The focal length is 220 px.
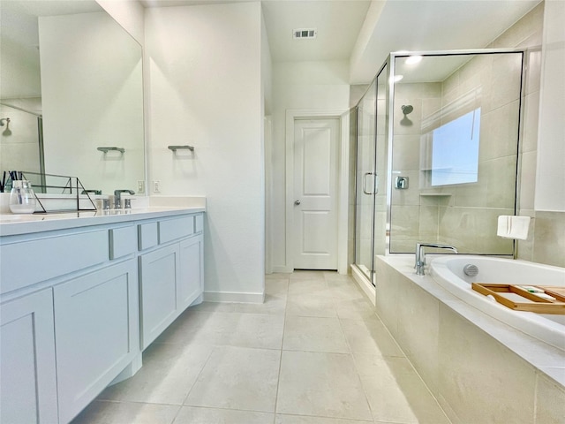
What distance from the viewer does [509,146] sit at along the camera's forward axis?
5.96ft

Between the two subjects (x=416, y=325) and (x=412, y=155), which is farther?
(x=412, y=155)

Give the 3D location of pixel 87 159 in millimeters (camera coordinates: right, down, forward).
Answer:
(-1317, -355, 1521)

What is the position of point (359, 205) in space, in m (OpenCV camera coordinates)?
(0.96, -0.08, 2.80)

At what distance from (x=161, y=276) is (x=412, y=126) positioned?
2.77 metres

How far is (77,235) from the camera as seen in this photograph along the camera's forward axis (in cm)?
82

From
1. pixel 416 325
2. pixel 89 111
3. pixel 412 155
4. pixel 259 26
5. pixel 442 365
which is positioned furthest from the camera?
pixel 412 155

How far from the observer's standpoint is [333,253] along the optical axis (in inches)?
118

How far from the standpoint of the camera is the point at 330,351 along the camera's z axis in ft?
4.56

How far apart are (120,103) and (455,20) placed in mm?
2682

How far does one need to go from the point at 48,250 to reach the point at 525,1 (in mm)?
2975

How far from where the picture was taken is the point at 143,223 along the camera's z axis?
120 centimetres

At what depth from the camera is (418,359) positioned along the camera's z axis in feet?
3.98

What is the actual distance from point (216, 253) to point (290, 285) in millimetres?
945

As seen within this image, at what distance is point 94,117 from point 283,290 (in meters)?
2.15

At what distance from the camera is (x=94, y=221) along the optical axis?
89 cm

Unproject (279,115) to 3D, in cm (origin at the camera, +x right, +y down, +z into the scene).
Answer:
(-4, -122, 284)

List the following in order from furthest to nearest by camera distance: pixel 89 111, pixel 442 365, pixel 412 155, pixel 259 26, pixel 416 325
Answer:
pixel 412 155
pixel 259 26
pixel 89 111
pixel 416 325
pixel 442 365

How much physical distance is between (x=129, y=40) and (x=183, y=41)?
42 centimetres

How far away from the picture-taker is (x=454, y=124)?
2.33 meters

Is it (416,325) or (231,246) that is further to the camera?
(231,246)

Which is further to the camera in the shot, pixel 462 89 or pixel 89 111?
pixel 462 89

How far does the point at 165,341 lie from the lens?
1488 mm
